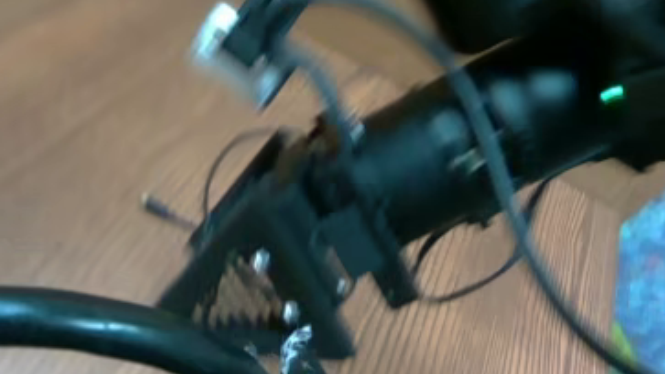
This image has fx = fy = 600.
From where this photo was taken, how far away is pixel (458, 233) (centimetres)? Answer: 74.0 cm.
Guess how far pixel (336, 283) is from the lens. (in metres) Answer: 0.209 m.
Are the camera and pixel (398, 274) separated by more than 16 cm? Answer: Yes.
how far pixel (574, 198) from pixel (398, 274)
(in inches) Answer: 28.3 in.
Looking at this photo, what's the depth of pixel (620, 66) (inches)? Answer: 8.2 in.
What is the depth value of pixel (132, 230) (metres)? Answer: 0.581 m.
